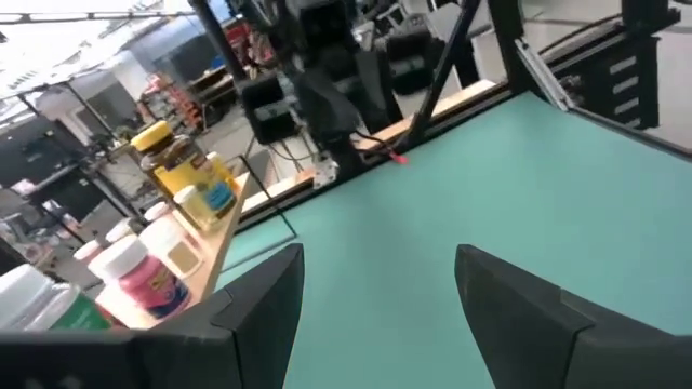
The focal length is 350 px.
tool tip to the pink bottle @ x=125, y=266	10.9 in
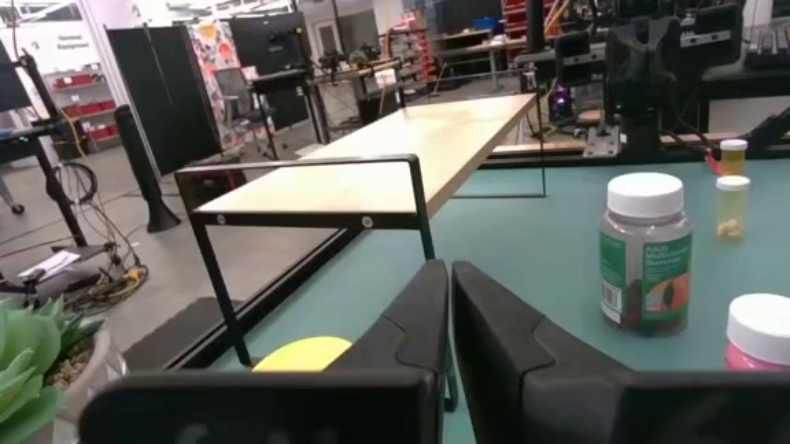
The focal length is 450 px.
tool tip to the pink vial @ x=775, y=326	8.5 in
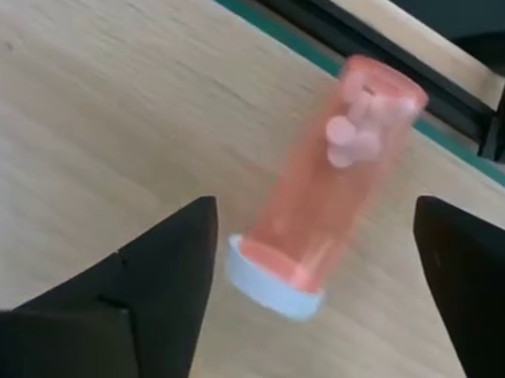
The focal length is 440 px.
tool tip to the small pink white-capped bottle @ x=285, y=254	0.5 in
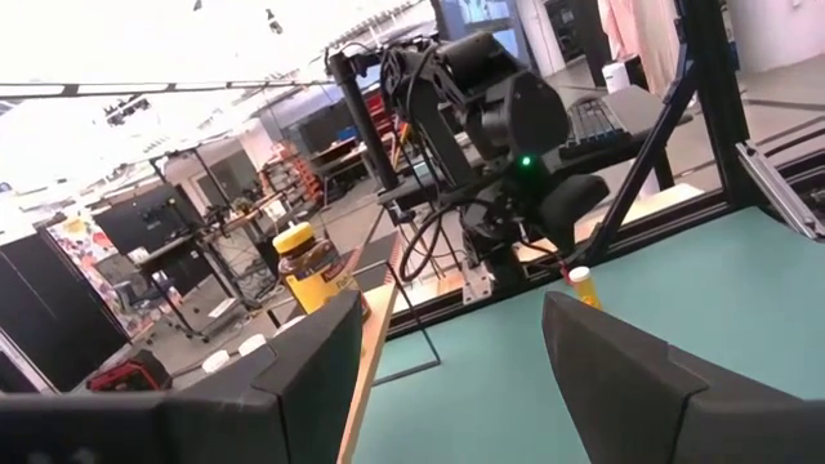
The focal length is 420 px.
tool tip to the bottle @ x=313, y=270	15.1 in
